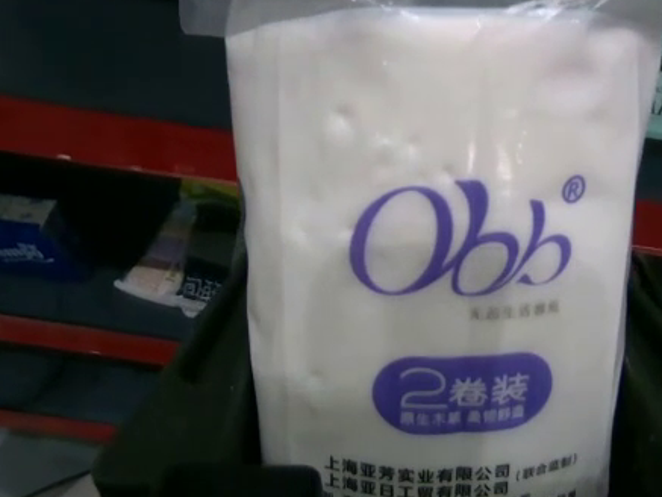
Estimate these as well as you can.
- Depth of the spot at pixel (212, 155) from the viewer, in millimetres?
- It's 362 mm away.
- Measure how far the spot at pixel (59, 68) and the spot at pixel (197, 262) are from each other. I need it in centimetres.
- That's roughly 37.2 cm.
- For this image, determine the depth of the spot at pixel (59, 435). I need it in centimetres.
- I'd estimate 112.7 cm.
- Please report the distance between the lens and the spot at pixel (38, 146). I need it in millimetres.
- I'd say 376 mm.
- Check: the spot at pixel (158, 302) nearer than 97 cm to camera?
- yes
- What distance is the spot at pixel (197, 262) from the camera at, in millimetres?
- Roughly 730 mm from the viewpoint.
